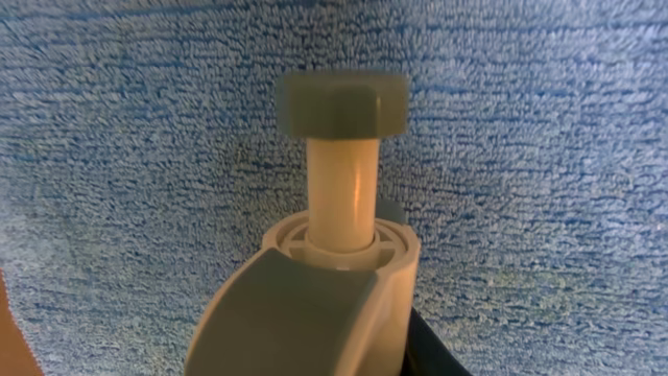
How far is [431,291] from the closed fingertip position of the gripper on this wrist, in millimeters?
34

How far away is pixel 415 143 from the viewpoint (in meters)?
0.089

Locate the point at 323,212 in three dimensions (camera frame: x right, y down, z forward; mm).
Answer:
(-1, 5, 70)

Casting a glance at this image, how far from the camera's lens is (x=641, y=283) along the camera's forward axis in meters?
0.097

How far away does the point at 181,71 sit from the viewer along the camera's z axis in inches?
3.70

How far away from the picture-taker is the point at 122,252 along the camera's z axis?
12.1cm

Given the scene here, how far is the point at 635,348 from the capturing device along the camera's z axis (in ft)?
0.342

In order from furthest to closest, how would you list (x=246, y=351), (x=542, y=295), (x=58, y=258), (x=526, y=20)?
(x=58, y=258)
(x=542, y=295)
(x=526, y=20)
(x=246, y=351)

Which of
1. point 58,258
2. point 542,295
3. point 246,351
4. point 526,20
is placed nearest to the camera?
point 246,351

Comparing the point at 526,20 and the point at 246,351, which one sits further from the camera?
the point at 526,20

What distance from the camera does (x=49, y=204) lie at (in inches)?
4.64

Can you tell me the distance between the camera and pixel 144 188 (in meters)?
0.110

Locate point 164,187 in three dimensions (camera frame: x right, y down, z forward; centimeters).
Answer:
(-5.2, -0.1, 10.8)

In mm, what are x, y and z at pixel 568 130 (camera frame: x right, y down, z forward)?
(60, -15, 84)

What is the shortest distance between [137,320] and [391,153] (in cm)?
11.8

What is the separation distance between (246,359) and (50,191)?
10.6 cm

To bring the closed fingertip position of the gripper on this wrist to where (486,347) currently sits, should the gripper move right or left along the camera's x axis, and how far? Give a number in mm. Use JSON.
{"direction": "right", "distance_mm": 52}

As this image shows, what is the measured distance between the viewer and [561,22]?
0.078 m

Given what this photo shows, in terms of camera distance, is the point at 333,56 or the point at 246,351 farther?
the point at 333,56

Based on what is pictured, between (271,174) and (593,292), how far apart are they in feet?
0.334

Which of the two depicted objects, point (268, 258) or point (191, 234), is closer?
point (268, 258)

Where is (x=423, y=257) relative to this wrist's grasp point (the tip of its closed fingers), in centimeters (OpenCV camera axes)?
(2.9, -1.5, 0.4)

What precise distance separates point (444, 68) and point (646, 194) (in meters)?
0.064

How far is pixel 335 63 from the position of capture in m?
0.085

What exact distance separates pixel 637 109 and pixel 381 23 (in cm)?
6.6

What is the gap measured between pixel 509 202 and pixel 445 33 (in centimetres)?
4.7

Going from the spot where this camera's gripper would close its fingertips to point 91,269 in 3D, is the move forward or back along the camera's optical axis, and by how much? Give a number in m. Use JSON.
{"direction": "forward", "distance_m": 0.030}
